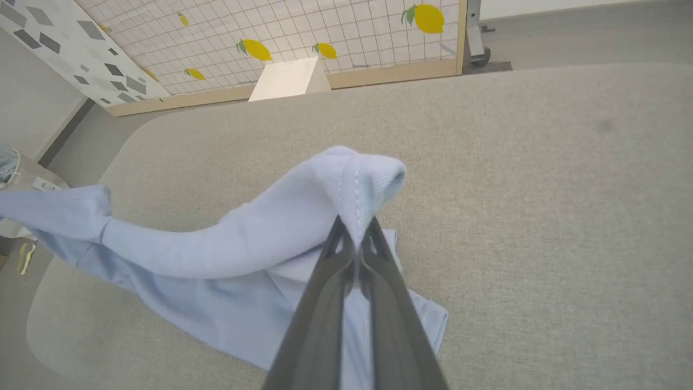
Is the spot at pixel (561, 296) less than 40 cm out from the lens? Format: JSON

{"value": true}

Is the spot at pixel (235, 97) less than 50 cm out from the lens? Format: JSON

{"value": false}

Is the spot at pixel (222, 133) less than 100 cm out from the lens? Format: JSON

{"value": true}

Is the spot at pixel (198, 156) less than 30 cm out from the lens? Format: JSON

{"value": false}

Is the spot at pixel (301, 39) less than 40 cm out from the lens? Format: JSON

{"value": false}

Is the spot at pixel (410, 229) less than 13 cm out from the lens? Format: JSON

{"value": false}

